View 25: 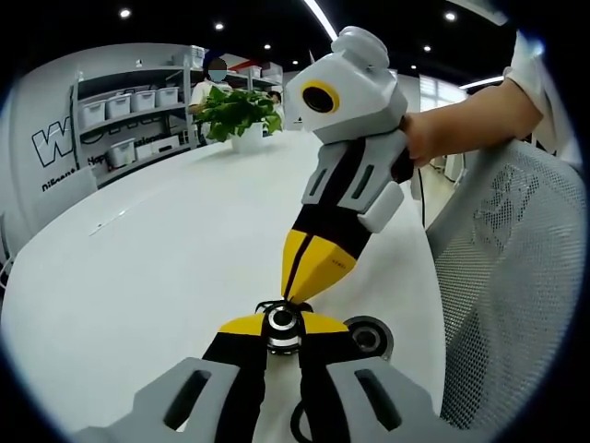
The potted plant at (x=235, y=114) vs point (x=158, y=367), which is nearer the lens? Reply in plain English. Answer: From the camera's viewpoint, the closer of the potted plant at (x=235, y=114) and point (x=158, y=367) is point (x=158, y=367).
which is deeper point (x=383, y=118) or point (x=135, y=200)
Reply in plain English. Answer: Given point (x=383, y=118) and point (x=135, y=200), the farther one from the lens is point (x=135, y=200).
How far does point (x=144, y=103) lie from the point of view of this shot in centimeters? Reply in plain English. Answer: In this image, the depth of point (x=144, y=103) is roughly 131 cm.
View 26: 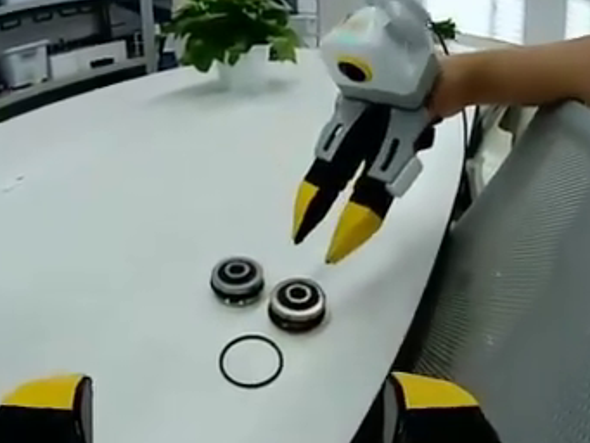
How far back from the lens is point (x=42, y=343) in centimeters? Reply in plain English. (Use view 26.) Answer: The camera depth at point (x=42, y=343) is 22 cm.
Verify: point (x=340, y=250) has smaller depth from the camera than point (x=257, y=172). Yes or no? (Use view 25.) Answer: yes
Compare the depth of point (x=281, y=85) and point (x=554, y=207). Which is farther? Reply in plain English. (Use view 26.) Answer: From the camera's viewpoint, the farther of point (x=281, y=85) and point (x=554, y=207) is point (x=281, y=85).
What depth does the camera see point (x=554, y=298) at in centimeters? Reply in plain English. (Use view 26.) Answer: Point (x=554, y=298) lies at roughly 19 cm from the camera.
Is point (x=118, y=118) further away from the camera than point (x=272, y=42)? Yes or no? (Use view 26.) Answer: no
